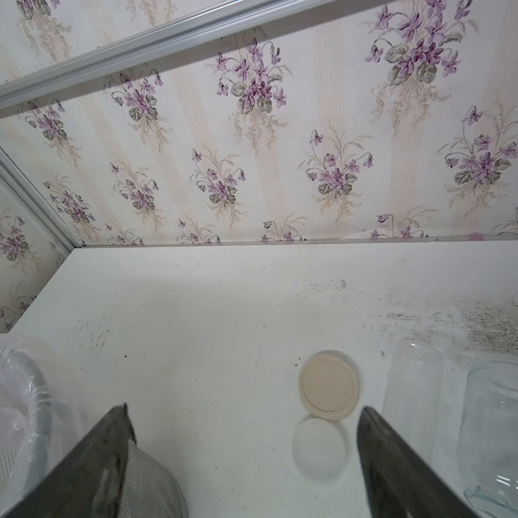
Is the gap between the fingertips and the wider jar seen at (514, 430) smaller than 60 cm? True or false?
True
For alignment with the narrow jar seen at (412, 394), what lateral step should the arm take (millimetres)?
Right 220 mm
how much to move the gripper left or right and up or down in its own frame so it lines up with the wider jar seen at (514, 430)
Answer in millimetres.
Right 306 mm and down 221 mm
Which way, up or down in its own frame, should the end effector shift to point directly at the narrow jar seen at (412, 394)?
Down
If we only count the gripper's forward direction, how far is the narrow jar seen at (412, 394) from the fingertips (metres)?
~0.20 m
